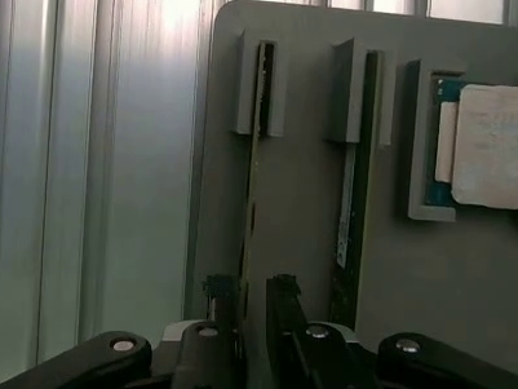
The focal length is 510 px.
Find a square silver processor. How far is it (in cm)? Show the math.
Position in the image: (507, 133)
Opposite edges: (498, 207), (508, 87)
Size in pixels = √((508 − 498)² + (207 − 87)²) = 120 px
True size ≈ 4.3 cm
Depth = focal length × true size ÷ size in pixels = 510 × 4.3 ÷ 120 = 18.3 cm
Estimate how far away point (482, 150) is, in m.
0.18
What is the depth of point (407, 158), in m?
0.18
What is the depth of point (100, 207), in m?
0.19
